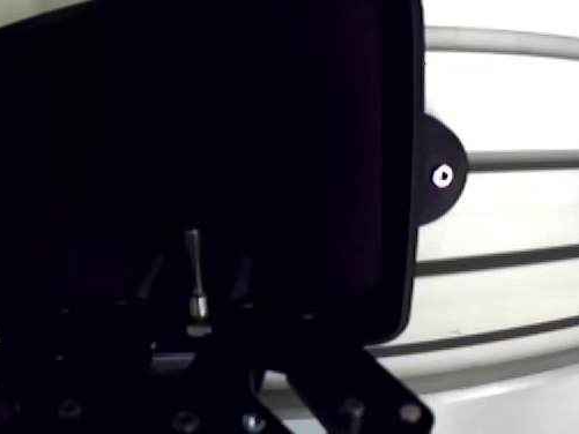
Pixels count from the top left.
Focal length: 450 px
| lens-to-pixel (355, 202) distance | 16.1 cm. |
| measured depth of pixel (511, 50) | 15.1 cm. |
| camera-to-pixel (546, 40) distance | 14.9 cm. |
